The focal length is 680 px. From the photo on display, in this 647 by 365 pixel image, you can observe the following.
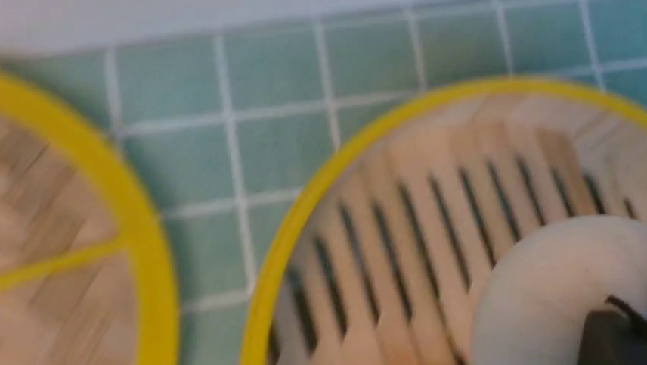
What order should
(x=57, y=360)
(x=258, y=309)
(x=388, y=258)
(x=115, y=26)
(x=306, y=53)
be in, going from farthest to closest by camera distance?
(x=306, y=53), (x=115, y=26), (x=388, y=258), (x=57, y=360), (x=258, y=309)

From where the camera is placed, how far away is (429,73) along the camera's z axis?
13.67 inches

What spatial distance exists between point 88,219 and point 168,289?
0.139 ft

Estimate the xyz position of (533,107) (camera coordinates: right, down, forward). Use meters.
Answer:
(0.092, -0.033, 0.295)

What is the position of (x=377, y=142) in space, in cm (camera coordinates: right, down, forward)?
(2.2, -1.6, 27.4)

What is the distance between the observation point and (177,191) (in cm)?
31.1

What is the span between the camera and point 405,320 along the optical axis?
27.9 centimetres

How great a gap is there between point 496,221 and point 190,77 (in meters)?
0.157

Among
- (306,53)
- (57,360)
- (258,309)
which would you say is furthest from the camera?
(306,53)

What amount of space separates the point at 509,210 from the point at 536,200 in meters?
0.014

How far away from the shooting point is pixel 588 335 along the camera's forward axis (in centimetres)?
10.7

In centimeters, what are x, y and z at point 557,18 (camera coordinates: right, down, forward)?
(12.9, -9.0, 37.1)

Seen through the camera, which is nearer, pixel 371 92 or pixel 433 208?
pixel 433 208

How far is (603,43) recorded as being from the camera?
0.371 meters

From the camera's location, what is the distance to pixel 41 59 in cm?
31.9

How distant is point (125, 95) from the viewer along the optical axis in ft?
1.053

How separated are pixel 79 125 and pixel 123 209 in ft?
0.135

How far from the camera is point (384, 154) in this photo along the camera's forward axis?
0.966 ft

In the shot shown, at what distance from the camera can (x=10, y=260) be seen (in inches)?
10.35

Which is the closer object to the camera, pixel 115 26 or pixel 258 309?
pixel 258 309

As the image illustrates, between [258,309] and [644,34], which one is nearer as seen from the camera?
[258,309]

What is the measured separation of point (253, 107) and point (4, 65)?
0.109 metres
